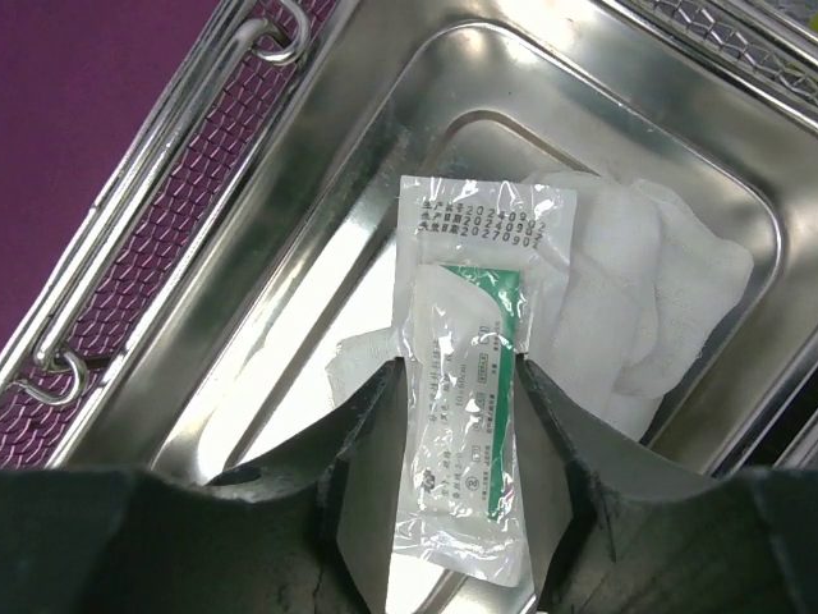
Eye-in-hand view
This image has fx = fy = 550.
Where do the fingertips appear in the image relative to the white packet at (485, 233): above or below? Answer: below
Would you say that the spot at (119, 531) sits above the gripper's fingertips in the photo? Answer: no
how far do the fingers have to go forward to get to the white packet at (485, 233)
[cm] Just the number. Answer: 3.2
